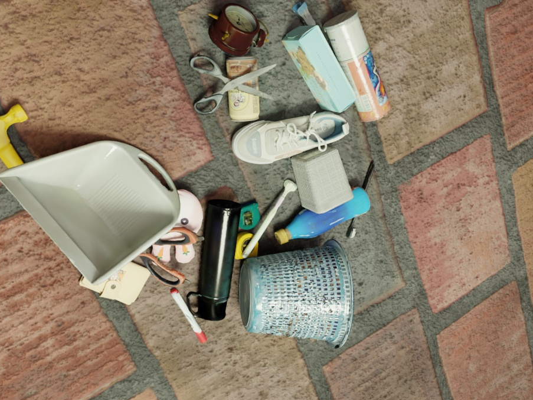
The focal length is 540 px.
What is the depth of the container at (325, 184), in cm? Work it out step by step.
Edge pixels: (310, 150), (331, 209)
Actual size parallel to the image plane ≈ 13.1 cm
Size in the image = √((331 - 310)² + (209 - 150)²) = 63 px
Distance from the camera = focal length · actual size / size in the image = 540 · 13.1 / 63 = 112.3 cm
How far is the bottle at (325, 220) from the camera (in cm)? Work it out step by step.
Edge pixels: (274, 237), (368, 197)
Actual size parallel to the image plane ≈ 21.9 cm
Size in the image = √((368 - 274)² + (237 - 197)²) = 102 px
Distance from the camera = focal length · actual size / size in the image = 540 · 21.9 / 102 = 115.9 cm
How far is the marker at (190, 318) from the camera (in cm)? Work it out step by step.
Edge pixels: (171, 288), (205, 342)
Actual size parallel to the image plane ≈ 13.3 cm
Size in the image = √((205 - 171)² + (342 - 288)²) = 64 px
Distance from the camera = focal length · actual size / size in the image = 540 · 13.3 / 64 = 112.2 cm
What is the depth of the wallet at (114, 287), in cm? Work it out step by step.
Edge pixels: (79, 279), (148, 278)
Actual size parallel to the image plane ≈ 13.2 cm
Size in the image = √((148 - 79)² + (279 - 278)²) = 69 px
Distance from the camera = focal length · actual size / size in the image = 540 · 13.2 / 69 = 103.3 cm
